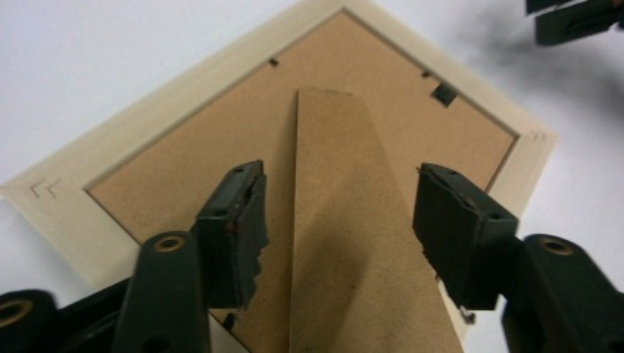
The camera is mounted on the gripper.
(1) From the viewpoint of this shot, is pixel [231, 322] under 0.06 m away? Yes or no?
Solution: No.
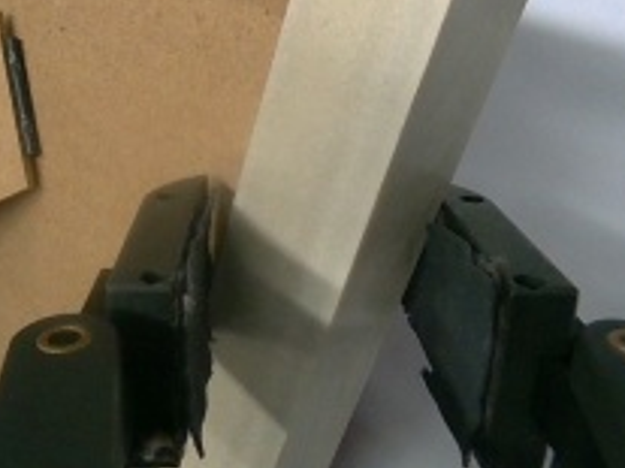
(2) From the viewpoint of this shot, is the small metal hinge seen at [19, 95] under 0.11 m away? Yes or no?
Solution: No.
